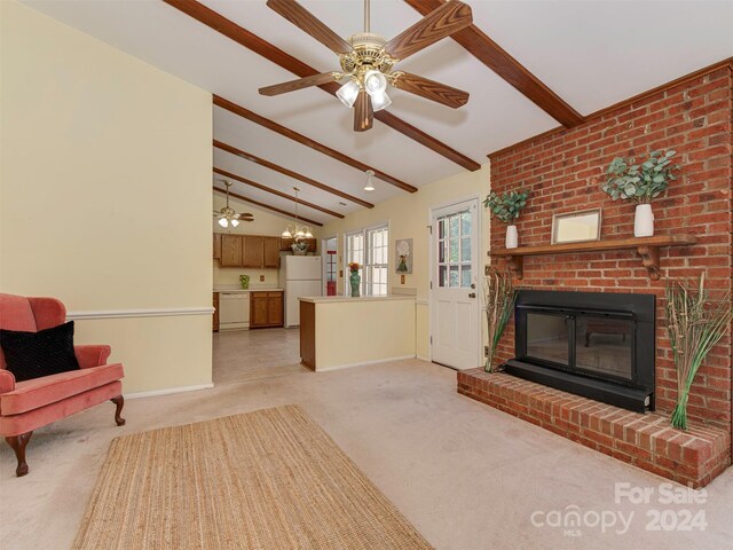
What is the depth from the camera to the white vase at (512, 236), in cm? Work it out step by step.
Edges: (511, 224), (511, 249)
Physical span across the view ≈ 24.3 cm
Span in the image = 249 - 224 = 25 px
Focal length ≈ 350 px
Depth = focal length × physical span / span in the image = 350 × 24.3 / 25 = 340.2 cm
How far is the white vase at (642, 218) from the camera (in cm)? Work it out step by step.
Edges: (644, 203), (644, 237)
Physical span across the view ≈ 23.5 cm
Span in the image = 237 - 203 = 34 px
Depth = focal length × physical span / span in the image = 350 × 23.5 / 34 = 241.9 cm
